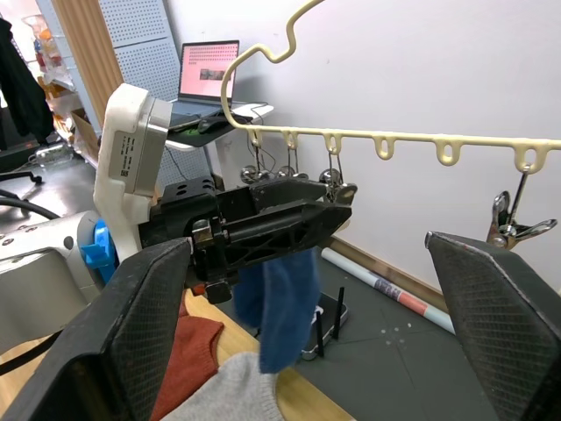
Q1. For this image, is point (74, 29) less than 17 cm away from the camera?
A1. no

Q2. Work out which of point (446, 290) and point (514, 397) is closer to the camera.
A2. point (514, 397)

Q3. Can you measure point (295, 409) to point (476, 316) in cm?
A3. 30.8 cm

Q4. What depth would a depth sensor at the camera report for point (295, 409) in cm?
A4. 33.3 cm

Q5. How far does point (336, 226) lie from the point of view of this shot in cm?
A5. 18.3 cm

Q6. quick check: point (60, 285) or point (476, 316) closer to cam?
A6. point (476, 316)

